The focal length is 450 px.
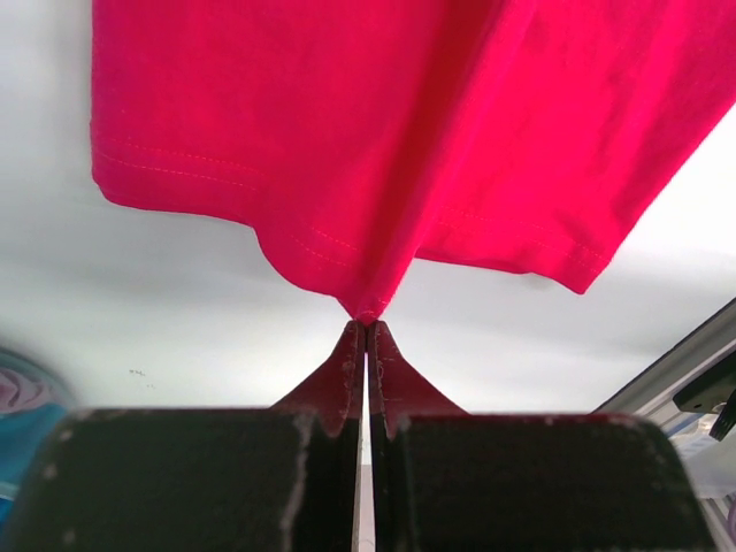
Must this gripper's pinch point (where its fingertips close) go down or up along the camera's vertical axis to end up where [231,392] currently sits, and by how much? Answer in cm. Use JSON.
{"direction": "down", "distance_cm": 5.0}

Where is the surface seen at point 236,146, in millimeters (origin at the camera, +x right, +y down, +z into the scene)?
(-47, -46, 154)

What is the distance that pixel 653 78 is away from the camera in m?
0.157

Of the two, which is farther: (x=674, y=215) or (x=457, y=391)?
(x=457, y=391)

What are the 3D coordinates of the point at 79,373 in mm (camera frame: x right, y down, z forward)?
(-159, 51, 242)

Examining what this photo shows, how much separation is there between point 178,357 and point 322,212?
134 mm

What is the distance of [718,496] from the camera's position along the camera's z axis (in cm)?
52.5

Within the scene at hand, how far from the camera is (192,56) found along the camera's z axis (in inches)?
5.18

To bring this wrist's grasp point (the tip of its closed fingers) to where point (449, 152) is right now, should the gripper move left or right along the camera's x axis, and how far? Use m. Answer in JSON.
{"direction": "right", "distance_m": 0.028}

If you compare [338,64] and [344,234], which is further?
[344,234]

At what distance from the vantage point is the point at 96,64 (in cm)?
12.8

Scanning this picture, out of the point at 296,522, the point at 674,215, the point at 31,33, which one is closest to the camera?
the point at 296,522

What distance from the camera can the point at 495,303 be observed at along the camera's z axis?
0.797ft

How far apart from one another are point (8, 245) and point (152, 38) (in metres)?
0.117

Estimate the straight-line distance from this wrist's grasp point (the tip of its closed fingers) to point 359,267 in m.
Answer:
0.037

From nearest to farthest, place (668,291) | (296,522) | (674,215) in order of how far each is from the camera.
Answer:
(296,522) < (674,215) < (668,291)

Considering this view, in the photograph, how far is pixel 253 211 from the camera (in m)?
0.171

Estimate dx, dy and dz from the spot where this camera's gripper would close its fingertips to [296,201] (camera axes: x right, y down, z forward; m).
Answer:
(-0.026, -0.046, 0.016)

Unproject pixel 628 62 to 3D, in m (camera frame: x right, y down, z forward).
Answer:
(0.088, -0.074, 0.152)

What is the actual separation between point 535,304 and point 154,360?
0.689ft

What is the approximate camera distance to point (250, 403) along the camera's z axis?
280mm

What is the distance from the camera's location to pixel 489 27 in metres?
0.129

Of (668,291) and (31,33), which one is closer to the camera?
(31,33)

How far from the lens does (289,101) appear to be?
0.476 feet

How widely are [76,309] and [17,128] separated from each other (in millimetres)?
91

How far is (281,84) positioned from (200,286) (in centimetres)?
10.6

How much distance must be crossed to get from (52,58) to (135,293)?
0.104m
